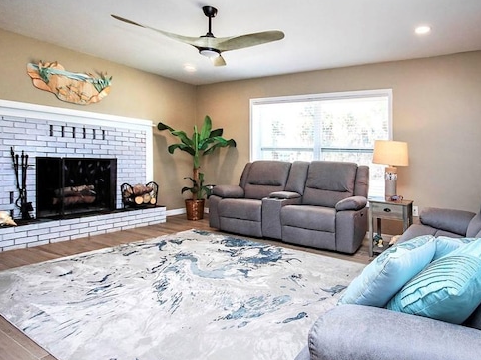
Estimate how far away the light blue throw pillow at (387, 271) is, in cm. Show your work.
Edges: (356, 304), (429, 235)
Real size ≈ 34.0 cm
Apparent size = √((429 - 356)² + (304 - 235)²) = 100 px
Focal length ≈ 330 px
Distance = focal length · real size / apparent size = 330 · 34.0 / 100 = 112.2 cm
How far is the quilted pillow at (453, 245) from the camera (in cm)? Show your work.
Edges: (432, 259), (474, 239)
Real size ≈ 19.9 cm
Apparent size = √((474 - 432)² + (259 - 239)²) = 47 px
Distance = focal length · real size / apparent size = 330 · 19.9 / 47 = 139.7 cm
